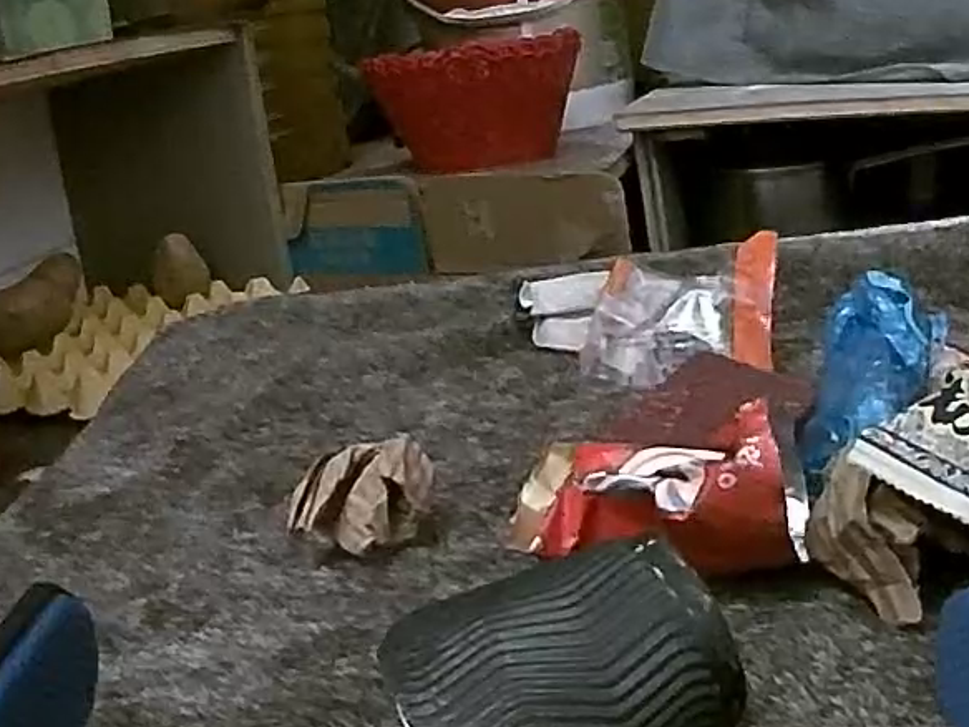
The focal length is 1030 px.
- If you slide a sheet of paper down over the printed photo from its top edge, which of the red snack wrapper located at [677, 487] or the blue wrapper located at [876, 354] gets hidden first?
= the blue wrapper
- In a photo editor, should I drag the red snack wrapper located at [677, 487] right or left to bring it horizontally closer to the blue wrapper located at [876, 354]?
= right
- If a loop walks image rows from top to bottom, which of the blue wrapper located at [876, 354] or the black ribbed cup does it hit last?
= the black ribbed cup
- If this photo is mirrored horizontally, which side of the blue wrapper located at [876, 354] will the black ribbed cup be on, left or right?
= right
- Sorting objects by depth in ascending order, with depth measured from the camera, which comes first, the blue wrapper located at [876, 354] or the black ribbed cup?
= the black ribbed cup
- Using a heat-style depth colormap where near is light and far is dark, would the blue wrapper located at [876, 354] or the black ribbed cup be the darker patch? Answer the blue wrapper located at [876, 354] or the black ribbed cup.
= the blue wrapper
